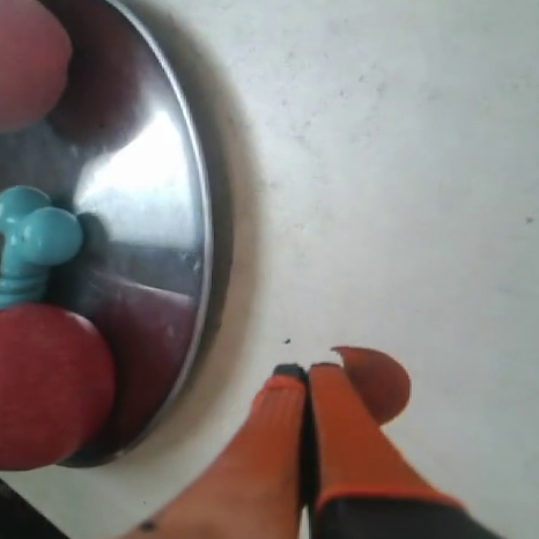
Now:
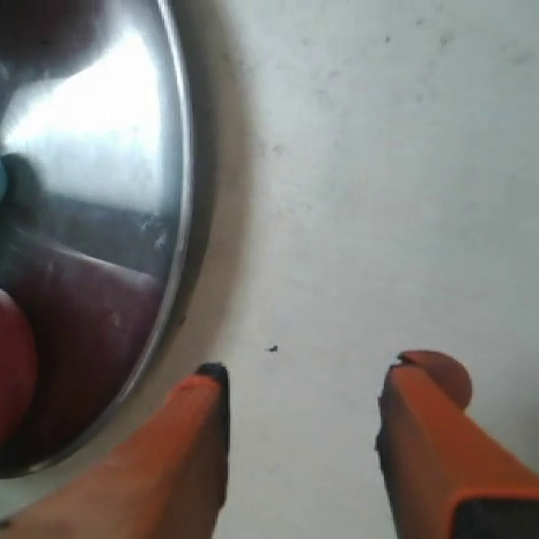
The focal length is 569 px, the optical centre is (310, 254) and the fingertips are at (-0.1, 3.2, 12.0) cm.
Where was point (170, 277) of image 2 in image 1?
[202, 293]
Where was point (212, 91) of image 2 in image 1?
[222, 148]
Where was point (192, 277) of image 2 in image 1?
[222, 291]
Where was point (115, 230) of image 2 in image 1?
[164, 263]
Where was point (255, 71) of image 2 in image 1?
[251, 128]
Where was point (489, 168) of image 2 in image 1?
[423, 182]
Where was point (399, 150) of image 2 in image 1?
[360, 176]
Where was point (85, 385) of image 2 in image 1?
[150, 386]
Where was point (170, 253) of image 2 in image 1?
[203, 275]
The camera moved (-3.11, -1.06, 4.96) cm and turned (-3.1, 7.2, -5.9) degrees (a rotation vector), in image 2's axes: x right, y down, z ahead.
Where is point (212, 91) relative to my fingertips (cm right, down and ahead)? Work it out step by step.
Match in image 1: (222, 148)
Lens distortion: small
With the camera's turn undone = (222, 148) rotated by (3.1, -7.2, 5.9) degrees = (159, 100)
Disparity in x = 159 - 212 = -53 px
Pixels from centre = 159 - 310 = -151 px
Depth = (focal length * move right - pixels from centre * move ahead) / disparity = (569 * (-3.11) - (-151) * 4.96) / (-53) = (-1769.59 - (-748.96)) / (-53) = -1020.63 / (-53) = 19.3 cm
Right of the camera = (x - centre x) * depth / focal length = (212 - 310) * 19.3 / 569 = -3.3 cm
Down from the camera = (y - centre y) * depth / focal length = (91 - 254) * 19.3 / 569 = -5.5 cm
From the fingertips = (right, down, depth) - fingertips = (-3.3, -5.5, 19.3) - (-0.1, 3.2, 12.0) = (-3.2, -8.7, 7.3) cm
Between the fingers? no
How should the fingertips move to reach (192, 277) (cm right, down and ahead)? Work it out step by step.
Match in image 1: (222, 291)
Lens distortion: small
With the camera's turn undone = (222, 291) rotated by (3.1, -7.2, 5.9) degrees = (145, 248)
Disparity in x = 145 - 192 = -47 px
Pixels from centre = 145 - 310 = -165 px
Depth = (focal length * move right - pixels from centre * move ahead) / disparity = (569 * (-3.11) - (-165) * 4.96) / (-47) = (-1769.59 - (-818.4)) / (-47) = -951.19 / (-47) = 20.2 cm
Right of the camera = (x - centre x) * depth / focal length = (192 - 310) * 20.2 / 569 = -4.2 cm
Down from the camera = (y - centre y) * depth / focal length = (277 - 254) * 20.2 / 569 = 0.8 cm
From the fingertips = (right, down, depth) - fingertips = (-4.2, 0.8, 20.2) - (-0.1, 3.2, 12.0) = (-4.1, -2.4, 8.2) cm
Between the fingers? no
